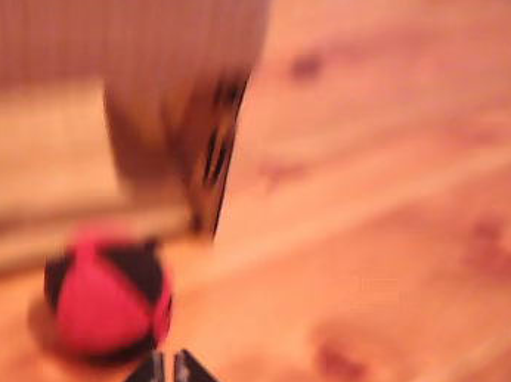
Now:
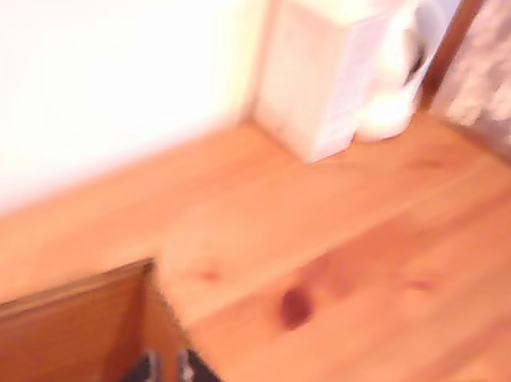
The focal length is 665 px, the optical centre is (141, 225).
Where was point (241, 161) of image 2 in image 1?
out of view
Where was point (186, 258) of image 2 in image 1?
hidden
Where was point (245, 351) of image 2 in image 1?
[248, 103]
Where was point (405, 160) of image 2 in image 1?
[417, 1]
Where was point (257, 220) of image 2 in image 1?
[267, 24]
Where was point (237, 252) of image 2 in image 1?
hidden
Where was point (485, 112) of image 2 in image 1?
out of view
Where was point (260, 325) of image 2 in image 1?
[264, 88]
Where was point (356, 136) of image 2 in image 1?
out of view
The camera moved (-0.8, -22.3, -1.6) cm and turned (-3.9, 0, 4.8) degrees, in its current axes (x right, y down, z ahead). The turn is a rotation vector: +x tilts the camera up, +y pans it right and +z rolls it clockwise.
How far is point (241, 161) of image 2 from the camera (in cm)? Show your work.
In image 1: out of view, so can't triangulate
Estimated depth ~ 65.3 cm
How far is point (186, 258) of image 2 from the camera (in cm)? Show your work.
In image 1: hidden, so can't triangulate
Estimated depth ~ 56.2 cm
